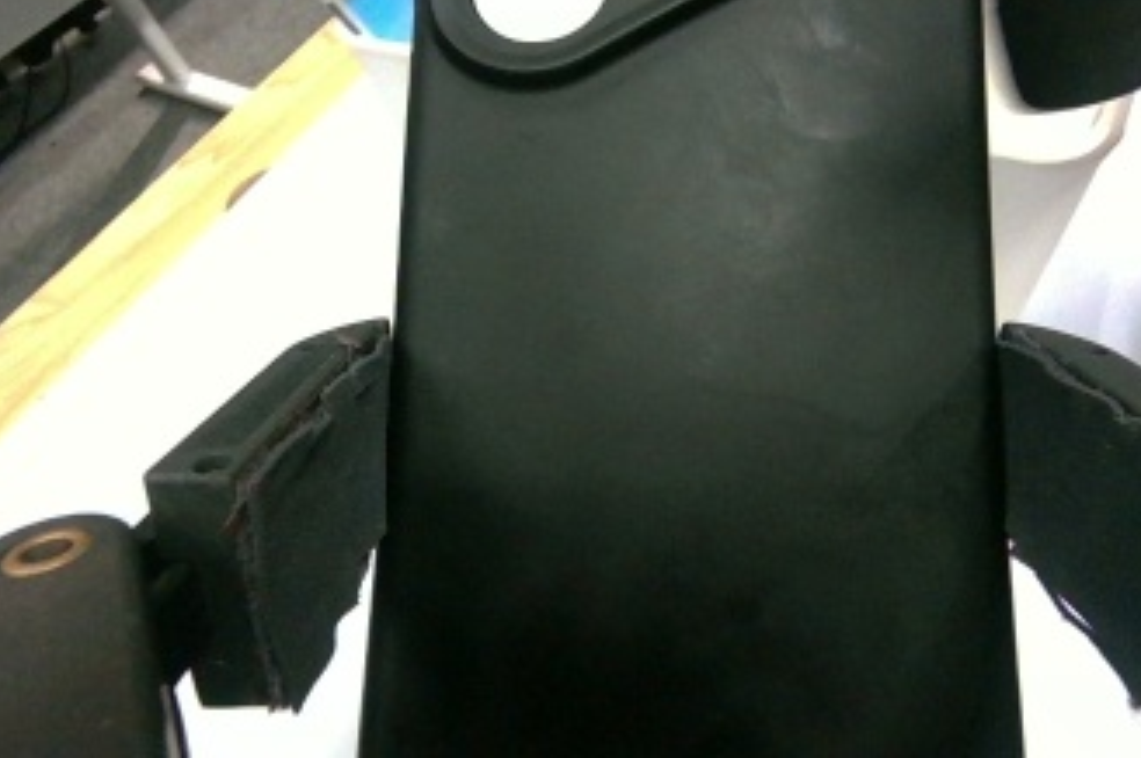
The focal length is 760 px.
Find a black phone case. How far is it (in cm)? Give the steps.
Pixel: (693, 558)
Endpoints: (394, 340), (993, 340)
Apparent size = 993 - 394 = 599 px
Physical size ≈ 7.7 cm
Depth = focal length * physical size / apparent size = 760 * 7.7 / 599 = 9.8 cm
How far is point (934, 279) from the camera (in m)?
0.097
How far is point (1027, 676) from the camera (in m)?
0.215
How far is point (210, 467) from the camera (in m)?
0.068
